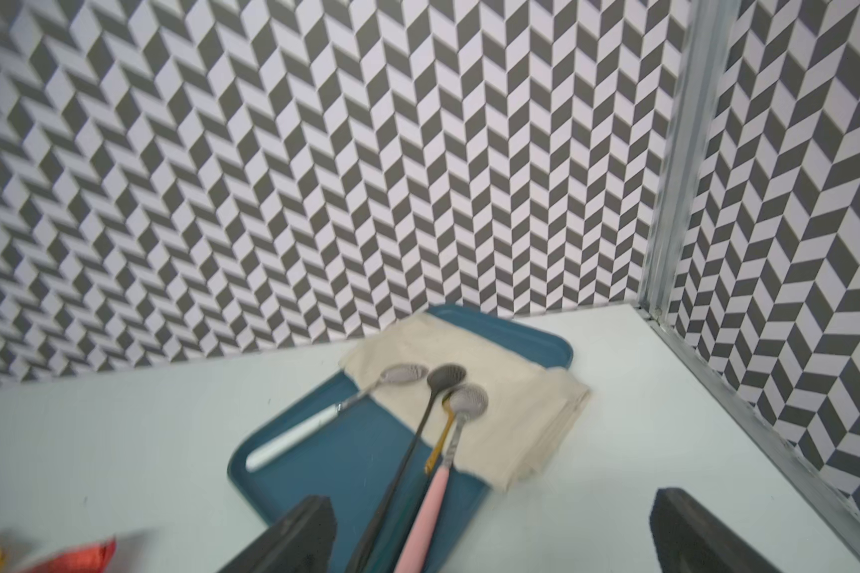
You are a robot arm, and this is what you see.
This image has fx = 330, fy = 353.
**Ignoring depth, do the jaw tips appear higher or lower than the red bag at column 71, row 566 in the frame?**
In the frame, the jaw tips appear higher than the red bag at column 71, row 566.

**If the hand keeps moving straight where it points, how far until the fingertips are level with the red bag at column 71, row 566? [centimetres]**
6.9 cm forward.

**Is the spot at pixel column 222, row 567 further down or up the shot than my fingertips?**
In the shot, the spot at pixel column 222, row 567 appears further down.

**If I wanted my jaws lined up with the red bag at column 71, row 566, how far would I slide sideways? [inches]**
From here, 10.8 in to the left.

